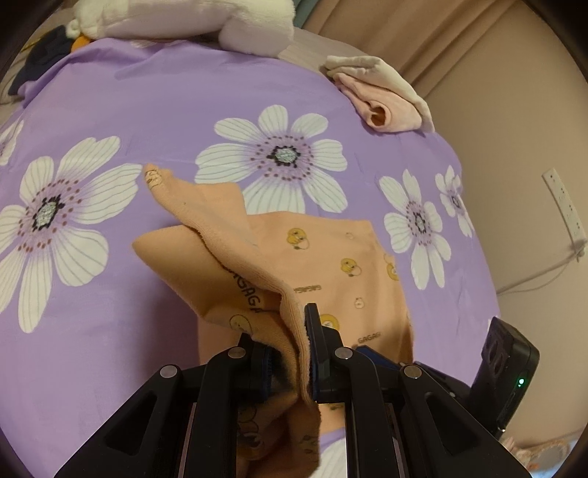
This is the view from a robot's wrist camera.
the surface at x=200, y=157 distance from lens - 25.5 cm
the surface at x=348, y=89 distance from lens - 41.1 cm
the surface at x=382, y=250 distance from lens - 28.4 cm
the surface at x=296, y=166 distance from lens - 31.6 cm
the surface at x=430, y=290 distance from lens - 33.0 cm
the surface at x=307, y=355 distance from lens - 7.6 cm
